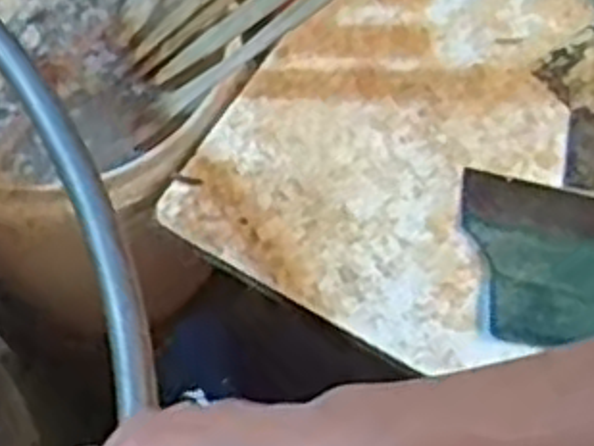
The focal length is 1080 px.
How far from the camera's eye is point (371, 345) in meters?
0.71

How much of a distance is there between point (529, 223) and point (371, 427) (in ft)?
1.26

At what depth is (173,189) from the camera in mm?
747

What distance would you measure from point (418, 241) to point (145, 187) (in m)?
0.20

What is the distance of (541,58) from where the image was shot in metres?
0.82

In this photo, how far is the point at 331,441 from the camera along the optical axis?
15.58 inches

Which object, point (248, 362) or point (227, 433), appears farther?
point (248, 362)

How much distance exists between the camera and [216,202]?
751 mm

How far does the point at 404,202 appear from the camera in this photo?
0.76m

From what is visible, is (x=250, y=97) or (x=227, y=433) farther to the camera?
(x=250, y=97)

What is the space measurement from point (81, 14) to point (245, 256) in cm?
30.7

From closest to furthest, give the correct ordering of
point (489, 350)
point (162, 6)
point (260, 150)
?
point (489, 350) < point (260, 150) < point (162, 6)

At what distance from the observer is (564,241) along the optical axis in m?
0.74

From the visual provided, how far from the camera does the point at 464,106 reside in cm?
80.2

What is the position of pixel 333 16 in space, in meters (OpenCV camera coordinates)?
(0.027, -0.157, 0.837)

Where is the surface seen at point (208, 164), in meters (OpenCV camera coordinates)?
(-0.062, -0.041, 0.763)

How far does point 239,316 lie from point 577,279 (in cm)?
23.1

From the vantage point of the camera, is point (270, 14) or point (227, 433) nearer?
point (227, 433)

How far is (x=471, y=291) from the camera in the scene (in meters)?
0.73

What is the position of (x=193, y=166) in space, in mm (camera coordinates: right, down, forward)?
(-73, -40, 759)

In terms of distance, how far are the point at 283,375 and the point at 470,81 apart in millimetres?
257

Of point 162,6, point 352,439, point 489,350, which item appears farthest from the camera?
point 162,6

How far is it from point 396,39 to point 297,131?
4.47 inches
